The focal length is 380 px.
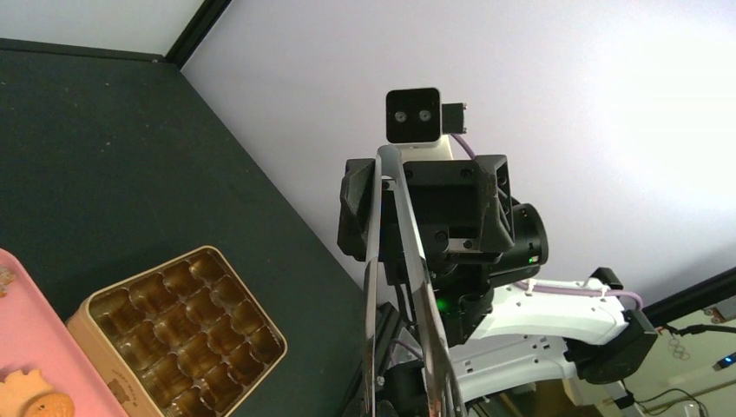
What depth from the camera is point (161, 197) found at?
1.851 ft

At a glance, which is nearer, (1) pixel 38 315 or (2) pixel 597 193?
(1) pixel 38 315

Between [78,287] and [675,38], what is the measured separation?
2.952 feet

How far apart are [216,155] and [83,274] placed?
352 millimetres

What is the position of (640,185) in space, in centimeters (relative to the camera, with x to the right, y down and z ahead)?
(48.2, -4.7, 67.1)

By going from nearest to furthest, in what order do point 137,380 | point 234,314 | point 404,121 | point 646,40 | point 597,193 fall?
point 404,121, point 137,380, point 234,314, point 646,40, point 597,193

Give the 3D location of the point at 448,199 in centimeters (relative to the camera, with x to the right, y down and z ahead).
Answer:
(5.1, -0.8, 25.1)

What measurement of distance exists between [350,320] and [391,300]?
171 millimetres

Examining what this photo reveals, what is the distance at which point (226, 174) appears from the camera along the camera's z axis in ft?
2.322

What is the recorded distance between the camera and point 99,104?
0.577 meters

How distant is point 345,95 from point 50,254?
1.788ft

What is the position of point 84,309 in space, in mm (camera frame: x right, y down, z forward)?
(-270, 92, 353)

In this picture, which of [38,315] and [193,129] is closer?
[38,315]

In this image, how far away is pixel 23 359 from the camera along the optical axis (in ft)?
1.116

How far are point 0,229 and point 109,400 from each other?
210 mm

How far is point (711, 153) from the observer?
62.7 centimetres

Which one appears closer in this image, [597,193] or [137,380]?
[137,380]

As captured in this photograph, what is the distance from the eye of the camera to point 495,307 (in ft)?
1.277

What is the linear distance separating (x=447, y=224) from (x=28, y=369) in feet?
1.293

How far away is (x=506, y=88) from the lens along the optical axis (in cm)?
68.4

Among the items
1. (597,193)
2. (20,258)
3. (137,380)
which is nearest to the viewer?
(137,380)

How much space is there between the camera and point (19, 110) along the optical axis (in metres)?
0.476

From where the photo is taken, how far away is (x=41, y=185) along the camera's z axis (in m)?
0.442
